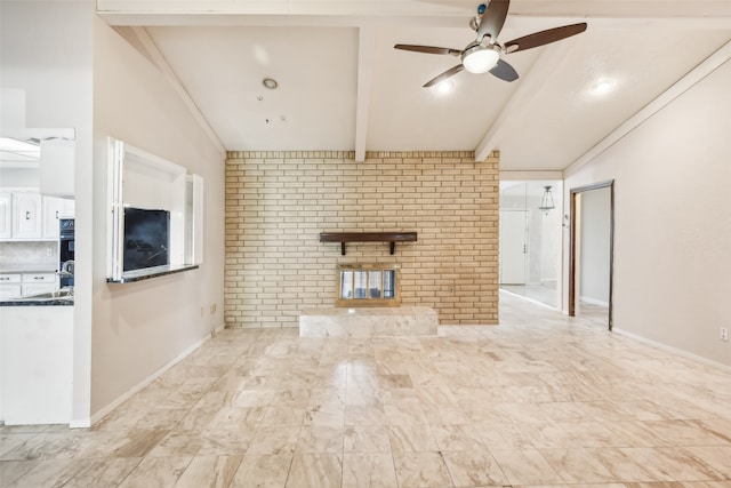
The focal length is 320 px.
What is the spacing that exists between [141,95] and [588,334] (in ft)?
19.5

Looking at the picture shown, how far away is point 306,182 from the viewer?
4.86 metres

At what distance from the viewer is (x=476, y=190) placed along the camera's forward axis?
4.94m

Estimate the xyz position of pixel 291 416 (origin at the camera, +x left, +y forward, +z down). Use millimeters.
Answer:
(535, 2324, 1252)

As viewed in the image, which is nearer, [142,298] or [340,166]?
[142,298]

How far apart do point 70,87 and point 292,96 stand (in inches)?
77.2

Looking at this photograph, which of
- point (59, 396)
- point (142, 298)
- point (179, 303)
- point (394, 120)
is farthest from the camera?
point (394, 120)

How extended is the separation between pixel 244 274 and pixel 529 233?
6842 millimetres

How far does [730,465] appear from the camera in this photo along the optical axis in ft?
5.98

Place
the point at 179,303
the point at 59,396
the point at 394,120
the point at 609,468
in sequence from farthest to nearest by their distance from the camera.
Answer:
the point at 394,120, the point at 179,303, the point at 59,396, the point at 609,468

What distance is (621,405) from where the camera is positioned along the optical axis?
2.51m

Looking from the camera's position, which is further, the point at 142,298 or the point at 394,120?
the point at 394,120

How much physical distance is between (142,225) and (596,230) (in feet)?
26.1

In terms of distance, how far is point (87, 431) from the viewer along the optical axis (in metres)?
2.17

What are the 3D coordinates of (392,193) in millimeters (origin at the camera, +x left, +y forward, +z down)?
(-412, 4914, -772)

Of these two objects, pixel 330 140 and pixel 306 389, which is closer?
pixel 306 389

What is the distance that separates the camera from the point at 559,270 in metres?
5.75

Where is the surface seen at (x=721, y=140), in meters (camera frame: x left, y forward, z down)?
(-3.64, 3.28, -1.06)

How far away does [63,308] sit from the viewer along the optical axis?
224 centimetres

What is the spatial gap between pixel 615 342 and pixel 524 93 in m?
3.33

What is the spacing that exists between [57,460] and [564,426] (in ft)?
10.5

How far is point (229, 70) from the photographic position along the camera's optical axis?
3271mm

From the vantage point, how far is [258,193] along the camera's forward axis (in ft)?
15.9
